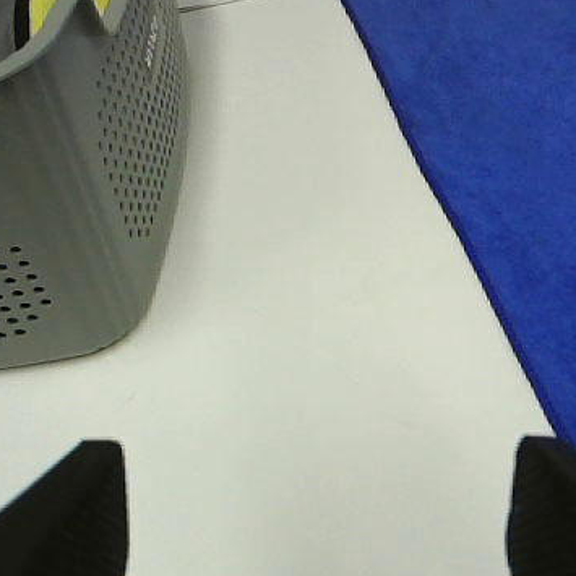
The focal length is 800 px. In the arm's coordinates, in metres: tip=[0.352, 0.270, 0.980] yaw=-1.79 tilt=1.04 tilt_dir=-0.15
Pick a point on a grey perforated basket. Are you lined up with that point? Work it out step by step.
Grey perforated basket: at (44, 208)
Spot straight below the gripper: below the picture
Gap right in the picture ≈ -0.134 m
Gap up in the picture ≈ 0.203 m
Picture right, in the arm's axes = (cos(yaw), sin(yaw)) = (cos(-1.79), sin(-1.79)) = (-0.217, -0.976)
Picture up, in the arm's axes = (-sin(yaw), cos(yaw)) = (0.976, -0.217)
Move = gap right × picture right + gap up × picture up = -0.134 × (-0.217, -0.976) + 0.203 × (0.976, -0.217) = (0.227, 0.087) m
New position = tip + move = (0.352, 0.270) + (0.227, 0.087) = (0.579, 0.357) m
Length of the move = √(0.227² + 0.087²) = 0.243 m
Lined up (within 0.02 m)? 0.243 ≥ 0.02, so no
